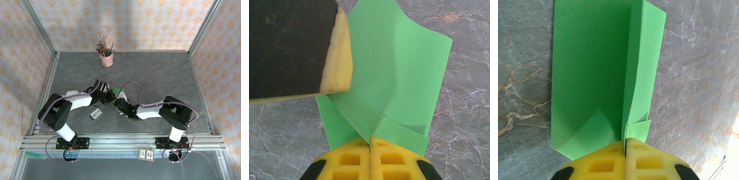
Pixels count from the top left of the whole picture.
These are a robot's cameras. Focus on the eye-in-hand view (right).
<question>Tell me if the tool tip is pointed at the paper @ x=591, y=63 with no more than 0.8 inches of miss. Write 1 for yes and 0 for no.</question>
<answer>0</answer>
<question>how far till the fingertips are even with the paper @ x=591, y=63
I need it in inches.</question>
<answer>1.1</answer>
